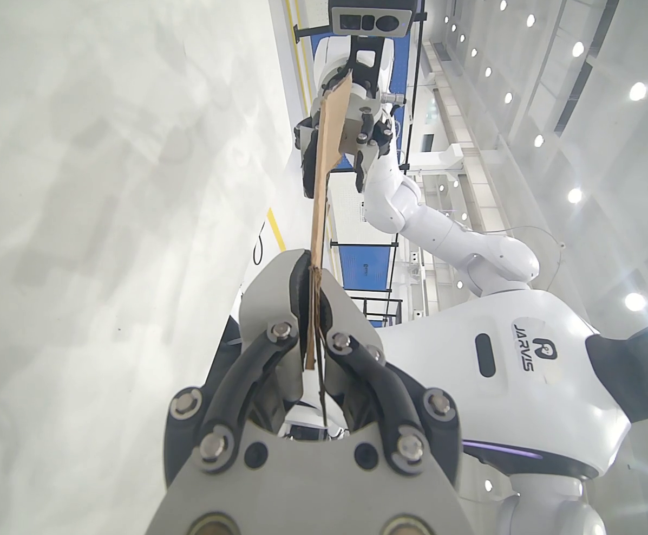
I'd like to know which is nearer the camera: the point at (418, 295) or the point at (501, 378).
point at (501, 378)
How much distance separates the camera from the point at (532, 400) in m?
0.345
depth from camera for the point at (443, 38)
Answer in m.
6.030
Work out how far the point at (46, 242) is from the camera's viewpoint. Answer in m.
0.156
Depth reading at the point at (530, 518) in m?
0.322
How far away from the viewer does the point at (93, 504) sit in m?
0.179
